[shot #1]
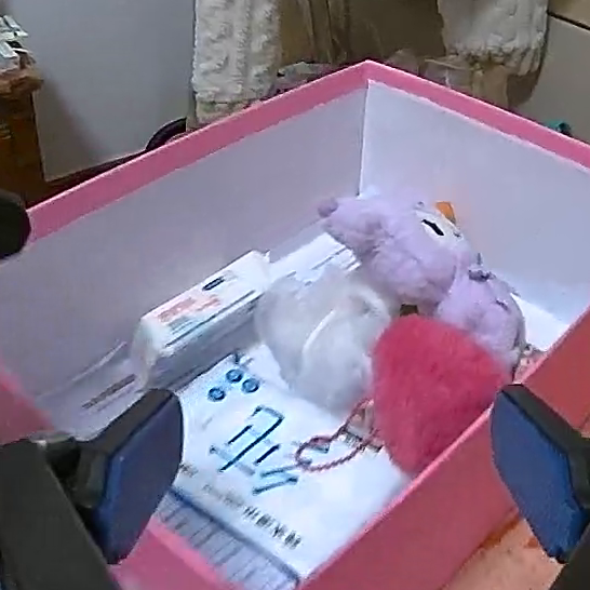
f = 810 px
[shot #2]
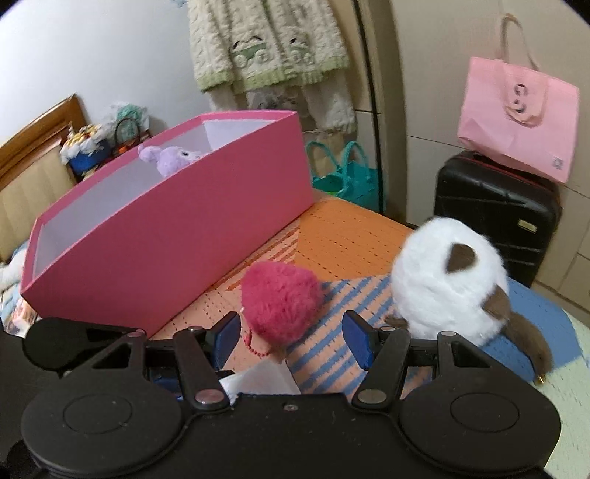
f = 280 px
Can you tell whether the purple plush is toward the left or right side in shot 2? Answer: Left
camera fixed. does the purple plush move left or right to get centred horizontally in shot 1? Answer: Left
